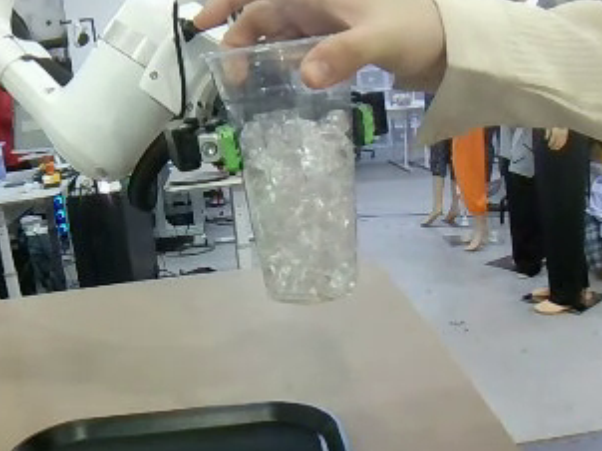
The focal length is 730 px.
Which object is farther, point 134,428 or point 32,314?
point 32,314

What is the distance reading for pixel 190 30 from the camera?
1.623 feet

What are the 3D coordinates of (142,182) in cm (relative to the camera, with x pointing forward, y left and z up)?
(62.3, 13.6, 3.9)

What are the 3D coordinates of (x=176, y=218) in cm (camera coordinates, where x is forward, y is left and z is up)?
(474.5, 81.3, 5.3)

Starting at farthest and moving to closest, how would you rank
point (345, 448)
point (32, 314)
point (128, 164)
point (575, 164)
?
point (575, 164) → point (32, 314) → point (128, 164) → point (345, 448)

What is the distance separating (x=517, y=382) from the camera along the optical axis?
2680 millimetres

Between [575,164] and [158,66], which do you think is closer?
[158,66]

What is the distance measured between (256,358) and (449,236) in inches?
170.05

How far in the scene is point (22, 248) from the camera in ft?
11.249

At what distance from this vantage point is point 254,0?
1.429 feet

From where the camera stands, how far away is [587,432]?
90.10 inches

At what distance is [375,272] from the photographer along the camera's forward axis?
3.042 feet

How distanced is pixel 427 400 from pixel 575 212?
3.065 metres

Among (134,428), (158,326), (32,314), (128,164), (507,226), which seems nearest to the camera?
(134,428)

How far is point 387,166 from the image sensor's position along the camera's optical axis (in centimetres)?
696.9

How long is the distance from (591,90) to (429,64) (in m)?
0.105

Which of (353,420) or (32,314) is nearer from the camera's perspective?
(353,420)

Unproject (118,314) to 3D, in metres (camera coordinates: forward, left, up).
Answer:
(0.858, 0.220, -0.106)

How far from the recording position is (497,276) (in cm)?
393.9

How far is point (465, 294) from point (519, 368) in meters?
0.938

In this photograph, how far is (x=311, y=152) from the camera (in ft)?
1.339

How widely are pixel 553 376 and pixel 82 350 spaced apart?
2349 mm

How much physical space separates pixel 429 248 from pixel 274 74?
14.044 feet
